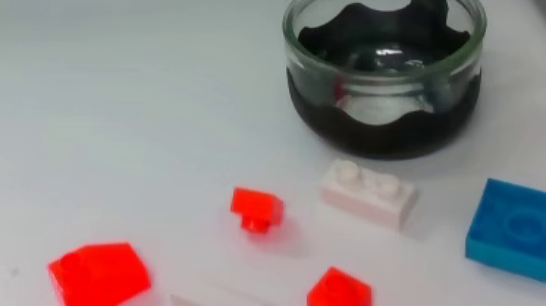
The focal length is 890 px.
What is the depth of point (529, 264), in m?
0.29
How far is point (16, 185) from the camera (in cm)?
37.2
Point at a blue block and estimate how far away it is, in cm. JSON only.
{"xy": [521, 233], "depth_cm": 29.9}
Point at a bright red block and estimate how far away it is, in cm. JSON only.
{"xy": [94, 277], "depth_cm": 30.7}
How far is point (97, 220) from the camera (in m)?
0.35
